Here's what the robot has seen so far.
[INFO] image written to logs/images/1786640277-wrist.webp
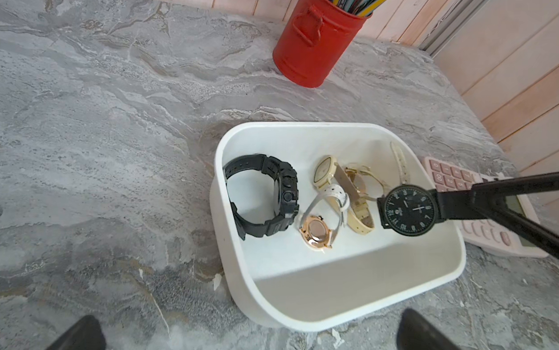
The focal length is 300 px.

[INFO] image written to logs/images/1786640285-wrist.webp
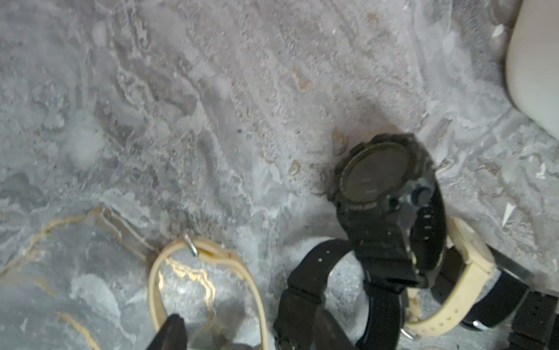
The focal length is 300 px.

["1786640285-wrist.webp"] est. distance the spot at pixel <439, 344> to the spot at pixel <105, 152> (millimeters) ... 261
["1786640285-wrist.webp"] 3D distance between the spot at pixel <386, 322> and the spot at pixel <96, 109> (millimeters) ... 192
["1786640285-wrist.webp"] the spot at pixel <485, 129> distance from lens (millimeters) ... 237
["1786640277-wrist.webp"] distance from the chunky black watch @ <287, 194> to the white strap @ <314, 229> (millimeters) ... 66
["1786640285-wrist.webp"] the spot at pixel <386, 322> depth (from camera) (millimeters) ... 190
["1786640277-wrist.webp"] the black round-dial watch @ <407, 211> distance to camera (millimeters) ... 255
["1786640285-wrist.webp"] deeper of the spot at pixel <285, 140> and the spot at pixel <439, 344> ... spot at pixel <439, 344>
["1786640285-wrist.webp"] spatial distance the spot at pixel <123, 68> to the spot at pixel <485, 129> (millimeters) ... 249
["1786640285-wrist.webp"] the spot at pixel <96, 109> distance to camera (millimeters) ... 129
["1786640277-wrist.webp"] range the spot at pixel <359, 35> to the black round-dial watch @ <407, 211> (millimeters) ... 502
